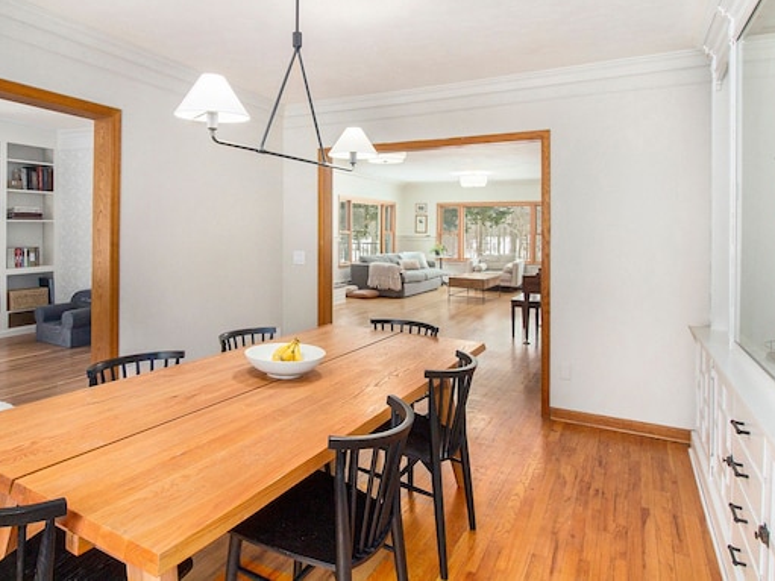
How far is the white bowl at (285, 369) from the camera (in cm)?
215.0
